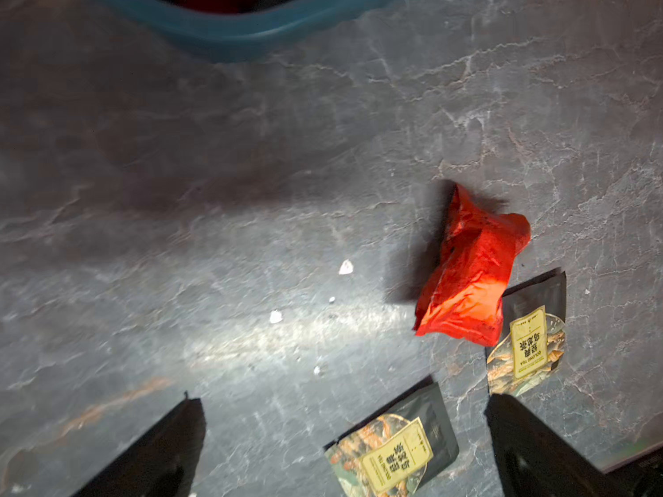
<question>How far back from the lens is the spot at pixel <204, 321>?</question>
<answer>6.4 inches</answer>
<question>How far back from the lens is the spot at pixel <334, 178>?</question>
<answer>6.5 inches</answer>
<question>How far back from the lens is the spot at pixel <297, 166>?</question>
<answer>6.3 inches</answer>
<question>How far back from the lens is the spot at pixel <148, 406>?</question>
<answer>6.5 inches</answer>
